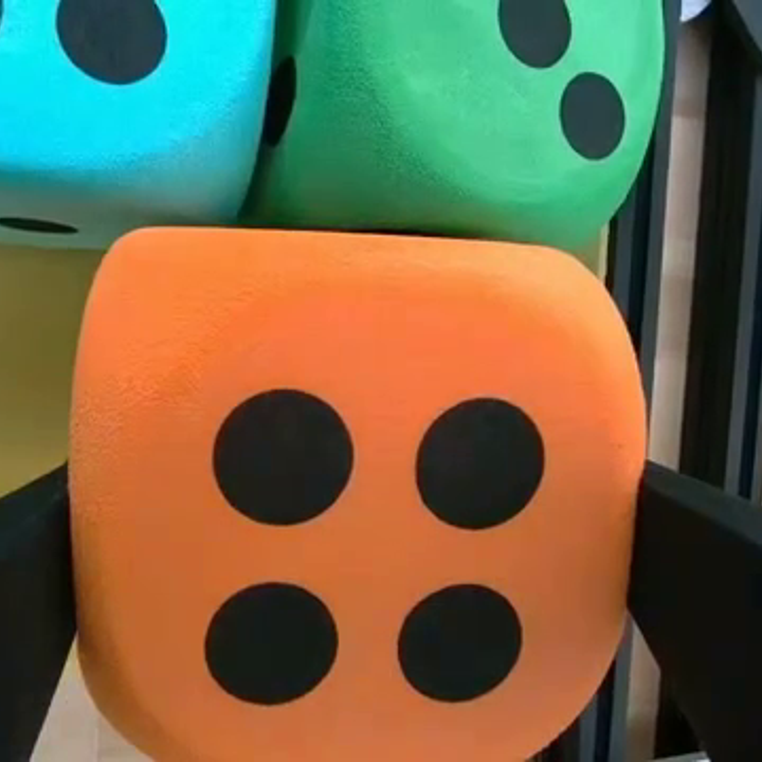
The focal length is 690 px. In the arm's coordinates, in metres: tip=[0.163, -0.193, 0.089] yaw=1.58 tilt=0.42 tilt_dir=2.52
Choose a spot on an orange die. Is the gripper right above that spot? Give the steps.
Orange die: pixel (356, 492)
Spot straight below the gripper: (368, 495)
Gap right in the picture: about -0.008 m
Gap up in the picture: about 0.004 m
Picture right, in the arm's axes = (cos(yaw), sin(yaw)) = (cos(1.58), sin(1.58)) = (-0.009, 1.000)
Picture up, in the arm's axes = (-sin(yaw), cos(yaw)) = (-1.000, -0.009)
Move = gap right * picture right + gap up * picture up = -0.008 * (-0.009, 1.000) + 0.004 * (-1.000, -0.009) = (-0.004, -0.008) m
Target = tip + move = (0.163, -0.193) + (-0.004, -0.008) = (0.159, -0.201) m
Distance to move = sqrt((-0.004)^2 + (-0.008)^2) = 0.009 m
Lined up (within 0.02 m)? 0.009 < 0.02, so yes
